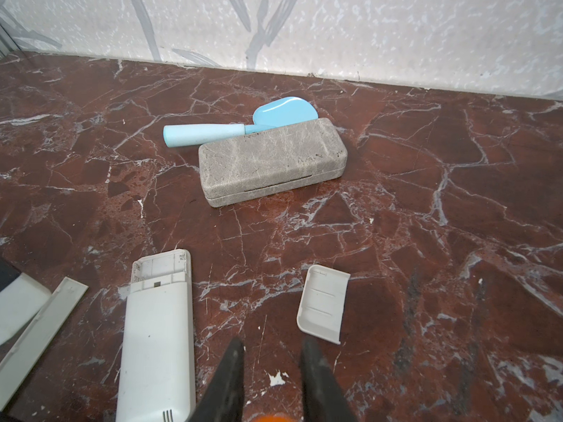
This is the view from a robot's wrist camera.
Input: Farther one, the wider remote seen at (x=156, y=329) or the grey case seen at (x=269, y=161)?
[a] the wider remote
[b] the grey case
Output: [b]
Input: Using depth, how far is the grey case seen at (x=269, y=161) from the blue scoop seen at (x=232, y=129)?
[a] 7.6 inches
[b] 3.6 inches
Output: [b]
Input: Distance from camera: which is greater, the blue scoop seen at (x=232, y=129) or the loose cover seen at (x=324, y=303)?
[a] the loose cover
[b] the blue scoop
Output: [b]
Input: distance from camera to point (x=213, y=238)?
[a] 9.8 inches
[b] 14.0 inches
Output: [a]
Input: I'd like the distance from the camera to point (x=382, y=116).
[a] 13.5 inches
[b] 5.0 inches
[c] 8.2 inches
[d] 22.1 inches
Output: [a]
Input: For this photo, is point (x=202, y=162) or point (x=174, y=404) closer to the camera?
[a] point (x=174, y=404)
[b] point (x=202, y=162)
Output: [a]
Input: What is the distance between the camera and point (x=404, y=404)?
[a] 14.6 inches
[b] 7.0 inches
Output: [b]
